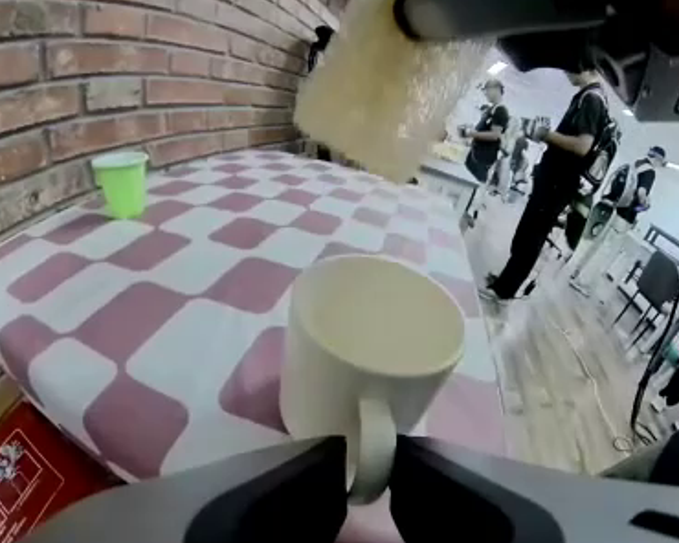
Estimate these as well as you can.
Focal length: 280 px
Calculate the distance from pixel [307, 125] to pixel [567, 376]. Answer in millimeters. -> 1943
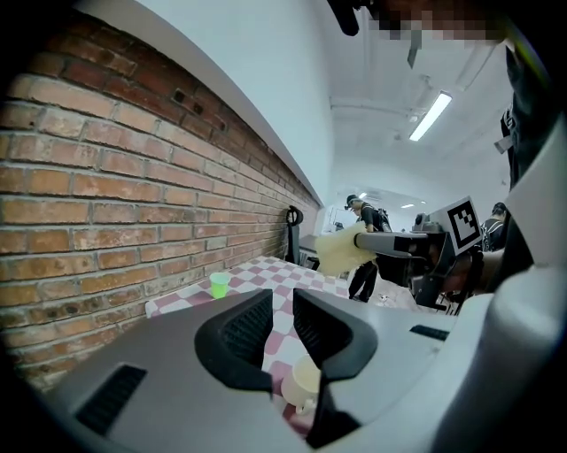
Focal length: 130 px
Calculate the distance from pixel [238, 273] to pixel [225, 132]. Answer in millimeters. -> 648
